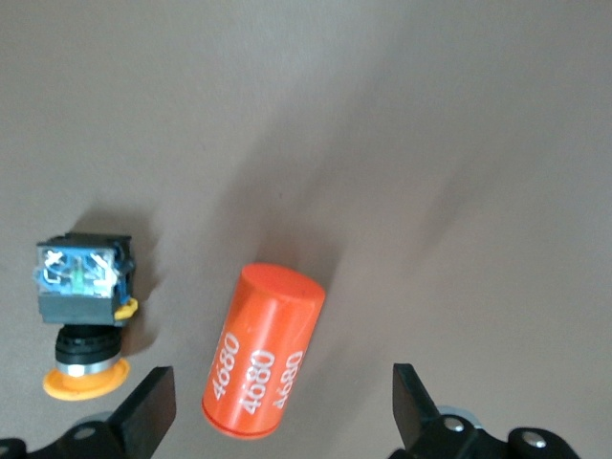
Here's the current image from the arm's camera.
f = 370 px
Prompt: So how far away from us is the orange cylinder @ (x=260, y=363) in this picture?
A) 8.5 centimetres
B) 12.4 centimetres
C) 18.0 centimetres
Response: C

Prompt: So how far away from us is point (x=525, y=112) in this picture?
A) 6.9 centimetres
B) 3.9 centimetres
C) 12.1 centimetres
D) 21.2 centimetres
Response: D

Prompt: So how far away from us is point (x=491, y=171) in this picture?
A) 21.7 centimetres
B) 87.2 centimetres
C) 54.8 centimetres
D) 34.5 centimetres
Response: A

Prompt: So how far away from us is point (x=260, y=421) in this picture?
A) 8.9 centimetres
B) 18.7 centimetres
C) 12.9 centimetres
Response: B

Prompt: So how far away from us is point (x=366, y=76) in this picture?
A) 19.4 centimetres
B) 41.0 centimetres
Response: A

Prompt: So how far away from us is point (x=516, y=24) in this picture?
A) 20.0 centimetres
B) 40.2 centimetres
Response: A

